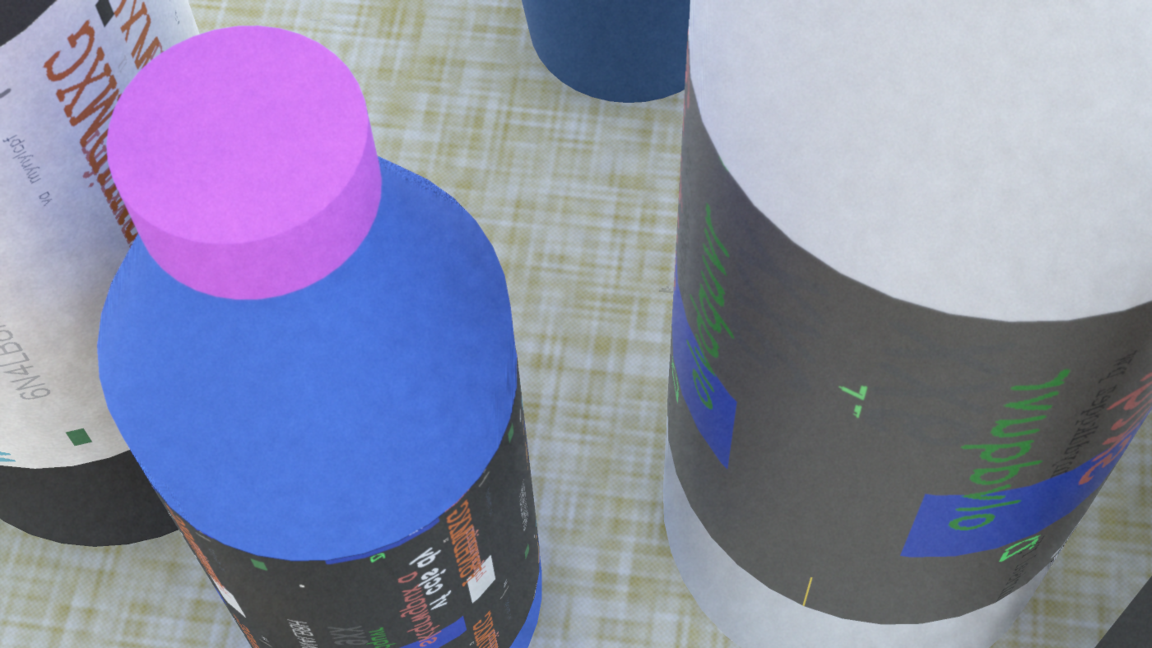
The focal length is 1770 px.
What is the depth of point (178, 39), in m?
0.263
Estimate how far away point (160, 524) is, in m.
0.346
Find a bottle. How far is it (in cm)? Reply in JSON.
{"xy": [315, 358], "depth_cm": 21.8}
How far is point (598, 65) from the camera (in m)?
0.382
